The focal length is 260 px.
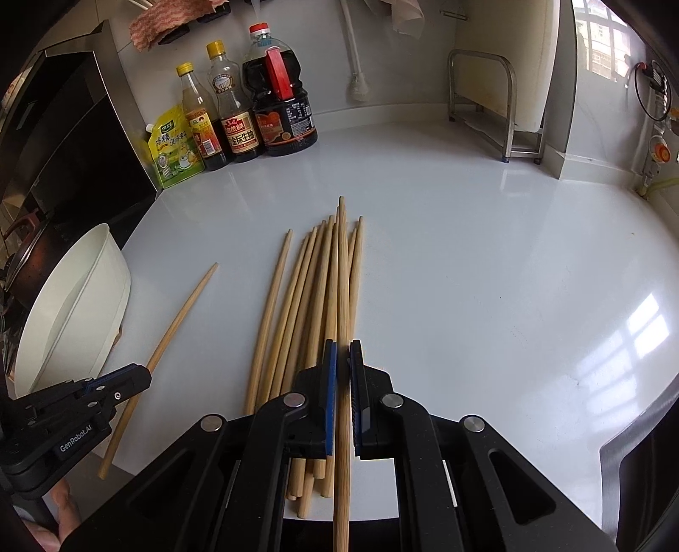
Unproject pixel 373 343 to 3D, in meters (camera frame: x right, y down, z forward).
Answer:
(0.022, 0.037, 0.176)

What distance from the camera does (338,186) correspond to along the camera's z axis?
0.309 m

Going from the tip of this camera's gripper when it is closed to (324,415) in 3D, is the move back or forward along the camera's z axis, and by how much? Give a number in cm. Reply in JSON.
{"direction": "back", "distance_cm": 5.6}

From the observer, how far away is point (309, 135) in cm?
40.3

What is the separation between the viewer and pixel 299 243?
0.253 meters

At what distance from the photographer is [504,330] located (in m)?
0.161

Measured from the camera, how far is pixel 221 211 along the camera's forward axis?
13.02 inches

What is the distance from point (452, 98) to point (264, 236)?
46.9 centimetres

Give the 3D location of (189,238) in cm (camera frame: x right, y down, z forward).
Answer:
(-20.6, -6.9, 30.6)

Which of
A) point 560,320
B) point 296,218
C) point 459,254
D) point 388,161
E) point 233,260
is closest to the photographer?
point 560,320

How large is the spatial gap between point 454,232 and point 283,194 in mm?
217

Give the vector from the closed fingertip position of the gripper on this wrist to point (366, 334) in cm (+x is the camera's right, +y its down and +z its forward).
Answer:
(1.7, -0.5, 5.2)

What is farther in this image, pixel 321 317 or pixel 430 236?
pixel 430 236

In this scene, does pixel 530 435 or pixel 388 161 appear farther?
pixel 388 161

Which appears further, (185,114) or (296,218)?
(185,114)

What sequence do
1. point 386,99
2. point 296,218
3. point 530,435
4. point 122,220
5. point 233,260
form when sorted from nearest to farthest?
point 530,435
point 233,260
point 296,218
point 386,99
point 122,220

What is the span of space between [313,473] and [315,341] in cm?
8.6

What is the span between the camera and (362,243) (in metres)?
0.235

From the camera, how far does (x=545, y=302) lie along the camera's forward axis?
6.51 inches

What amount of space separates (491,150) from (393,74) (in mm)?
244

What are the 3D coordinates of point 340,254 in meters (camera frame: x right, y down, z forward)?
(0.000, -0.031, 0.221)

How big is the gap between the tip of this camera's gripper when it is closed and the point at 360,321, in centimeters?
6.2

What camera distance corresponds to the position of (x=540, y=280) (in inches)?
7.01

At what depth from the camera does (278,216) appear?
0.290 meters

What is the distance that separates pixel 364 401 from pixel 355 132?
1.610ft

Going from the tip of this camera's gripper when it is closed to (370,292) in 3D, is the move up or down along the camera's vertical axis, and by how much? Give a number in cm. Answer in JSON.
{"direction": "up", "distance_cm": 3.5}

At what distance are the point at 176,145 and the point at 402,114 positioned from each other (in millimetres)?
490
